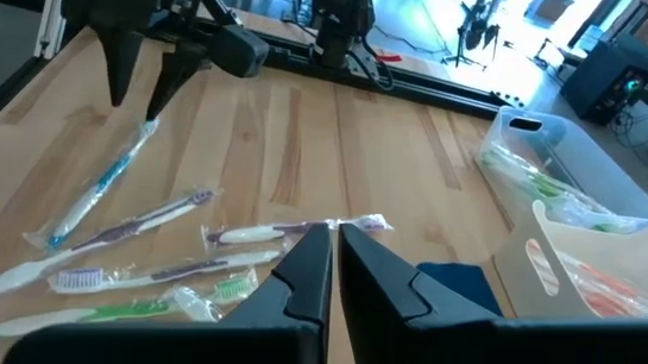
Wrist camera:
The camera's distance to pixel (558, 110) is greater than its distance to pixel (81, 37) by 261 centimetres.
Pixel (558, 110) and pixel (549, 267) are 328 centimetres apart.
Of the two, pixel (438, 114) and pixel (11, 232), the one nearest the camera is pixel (11, 232).
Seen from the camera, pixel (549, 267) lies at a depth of 35 centimetres.
